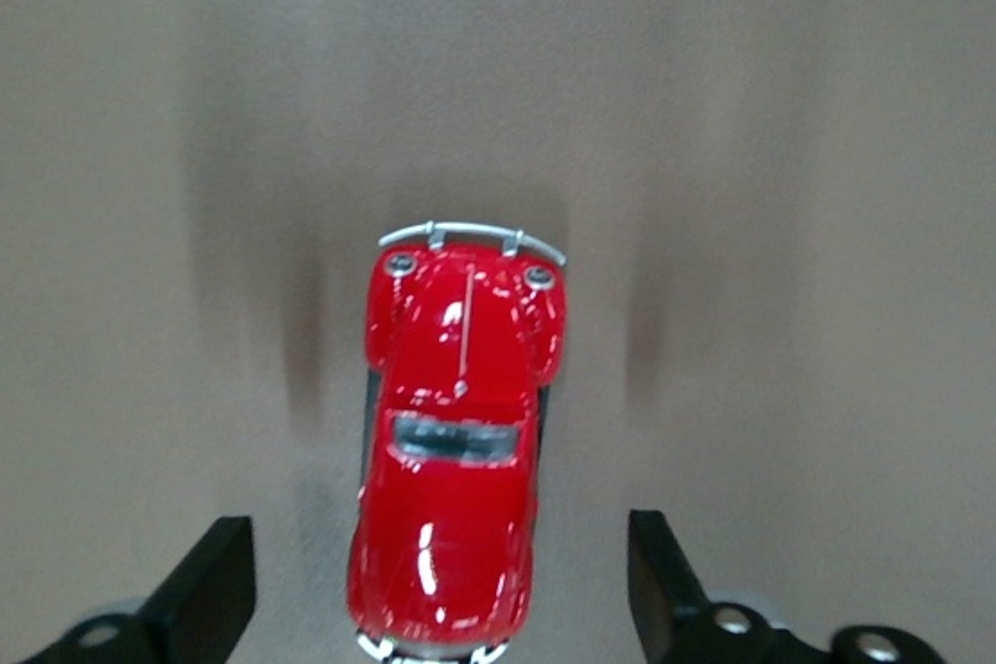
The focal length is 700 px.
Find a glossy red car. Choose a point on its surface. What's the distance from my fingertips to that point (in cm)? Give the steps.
Where the fingertips would meet: pixel (443, 533), depth ~ 16.4 cm
Glossy red car: pixel (468, 297), depth ~ 14.6 cm
Forward = object depth - fingertip depth = 14.6 - 16.4 = -1.8 cm
Right of the fingertips ~ 0.6 cm
Down from the fingertips ~ -5.7 cm
Straight-line distance = sqrt(forward**2 + right**2 + down**2) = sqrt((-1.8)**2 + 0.6**2 + (-5.7)**2) = 6.0 cm
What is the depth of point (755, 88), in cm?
16.3
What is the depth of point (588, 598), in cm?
18.7
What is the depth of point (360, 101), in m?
0.161
